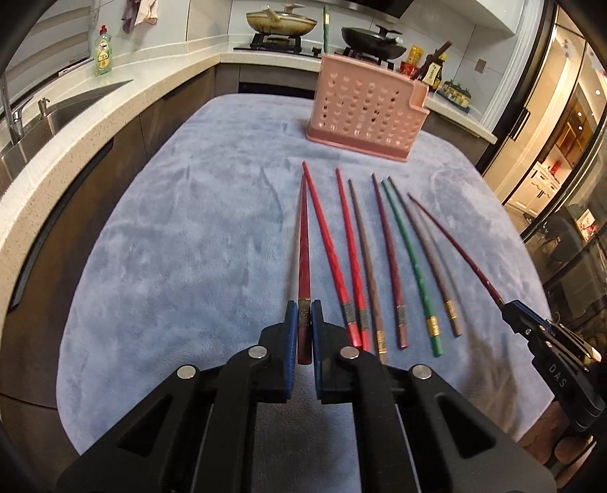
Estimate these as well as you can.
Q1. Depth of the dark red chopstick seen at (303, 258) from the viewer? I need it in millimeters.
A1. 196 millimeters from the camera.

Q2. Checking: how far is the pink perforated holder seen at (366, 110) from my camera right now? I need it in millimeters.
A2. Approximately 301 millimeters.

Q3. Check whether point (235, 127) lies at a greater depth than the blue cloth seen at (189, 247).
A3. Yes

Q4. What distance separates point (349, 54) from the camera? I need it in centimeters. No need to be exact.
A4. About 85 centimeters from the camera.

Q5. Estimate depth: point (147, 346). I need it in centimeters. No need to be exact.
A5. 14 centimeters from the camera.

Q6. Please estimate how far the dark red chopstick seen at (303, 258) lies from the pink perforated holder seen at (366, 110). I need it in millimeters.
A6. Around 257 millimeters, point to point.

